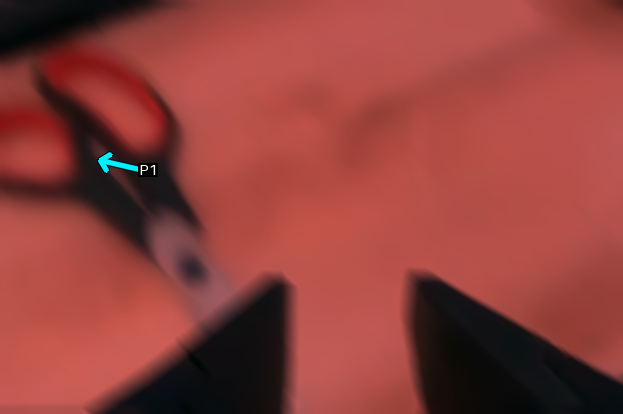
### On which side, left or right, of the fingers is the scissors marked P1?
Left

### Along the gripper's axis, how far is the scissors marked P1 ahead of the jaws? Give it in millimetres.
121 mm

